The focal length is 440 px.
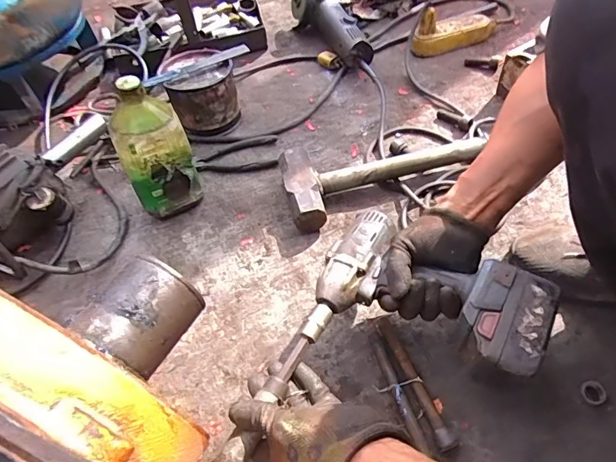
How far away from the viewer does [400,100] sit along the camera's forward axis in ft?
2.694

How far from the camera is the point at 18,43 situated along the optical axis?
2.601ft

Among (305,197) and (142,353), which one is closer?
(142,353)

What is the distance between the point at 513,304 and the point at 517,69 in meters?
0.491

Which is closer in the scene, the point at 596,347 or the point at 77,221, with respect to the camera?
the point at 596,347

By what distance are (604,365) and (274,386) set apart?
386 mm

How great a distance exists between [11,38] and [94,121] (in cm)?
19.9

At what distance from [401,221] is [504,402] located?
286 mm

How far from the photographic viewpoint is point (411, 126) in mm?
771

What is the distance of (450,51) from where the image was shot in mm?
893

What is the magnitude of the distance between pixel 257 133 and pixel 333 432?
22.90 inches

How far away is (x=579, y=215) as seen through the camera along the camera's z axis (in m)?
0.359

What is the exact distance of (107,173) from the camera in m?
0.799

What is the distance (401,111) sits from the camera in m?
0.802

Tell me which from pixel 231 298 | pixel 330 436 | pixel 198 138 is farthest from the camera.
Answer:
pixel 198 138

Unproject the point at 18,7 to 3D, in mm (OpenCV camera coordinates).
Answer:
(-476, -368, 774)

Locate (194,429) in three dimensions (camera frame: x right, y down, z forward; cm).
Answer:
(-7.7, 13.6, 30.1)

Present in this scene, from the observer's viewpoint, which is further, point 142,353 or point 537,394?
point 537,394

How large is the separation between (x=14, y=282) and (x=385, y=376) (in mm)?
533

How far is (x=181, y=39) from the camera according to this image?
36.38 inches

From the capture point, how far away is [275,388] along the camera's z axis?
42.8 cm

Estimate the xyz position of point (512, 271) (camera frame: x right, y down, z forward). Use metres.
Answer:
(0.216, 0.042, 0.447)

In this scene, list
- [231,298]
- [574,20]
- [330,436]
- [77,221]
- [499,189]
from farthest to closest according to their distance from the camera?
1. [77,221]
2. [231,298]
3. [499,189]
4. [330,436]
5. [574,20]
